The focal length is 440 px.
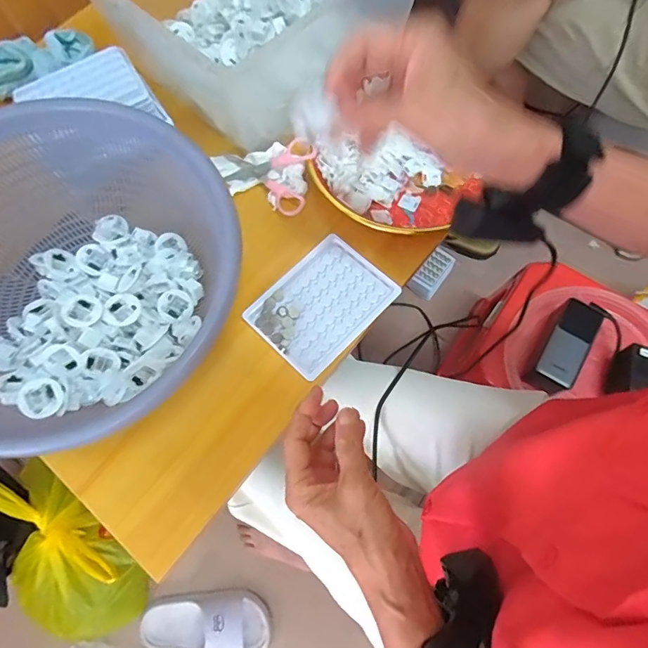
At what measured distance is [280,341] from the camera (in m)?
0.42

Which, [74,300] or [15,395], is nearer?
[15,395]

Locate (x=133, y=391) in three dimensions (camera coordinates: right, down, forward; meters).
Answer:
(-0.167, 0.059, 0.389)

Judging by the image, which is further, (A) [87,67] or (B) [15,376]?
(A) [87,67]

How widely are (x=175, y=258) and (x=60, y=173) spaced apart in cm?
13.7

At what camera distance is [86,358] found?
0.38 metres

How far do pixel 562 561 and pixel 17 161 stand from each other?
20.32 inches

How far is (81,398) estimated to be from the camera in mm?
375

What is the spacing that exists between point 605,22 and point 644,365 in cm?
50.2

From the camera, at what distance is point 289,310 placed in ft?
1.44

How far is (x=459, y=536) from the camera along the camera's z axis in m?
0.36

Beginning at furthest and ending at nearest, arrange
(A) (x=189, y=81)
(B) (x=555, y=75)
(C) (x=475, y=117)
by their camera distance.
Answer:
(B) (x=555, y=75), (A) (x=189, y=81), (C) (x=475, y=117)

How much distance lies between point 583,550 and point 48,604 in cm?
79.1

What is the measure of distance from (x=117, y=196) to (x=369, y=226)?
26.1 centimetres

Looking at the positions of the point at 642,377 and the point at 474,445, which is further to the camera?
the point at 642,377

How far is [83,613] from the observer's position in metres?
0.70

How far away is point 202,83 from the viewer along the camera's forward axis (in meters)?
0.47

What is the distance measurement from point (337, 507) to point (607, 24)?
2.575 ft

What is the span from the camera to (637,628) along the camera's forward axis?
162 millimetres

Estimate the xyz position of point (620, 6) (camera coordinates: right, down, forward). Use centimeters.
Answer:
(42.8, -45.8, 64.1)

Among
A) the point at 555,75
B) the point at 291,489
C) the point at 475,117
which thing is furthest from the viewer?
the point at 555,75

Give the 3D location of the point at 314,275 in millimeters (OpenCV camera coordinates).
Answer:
(-10, -50, 453)

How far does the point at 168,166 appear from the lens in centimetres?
41.1
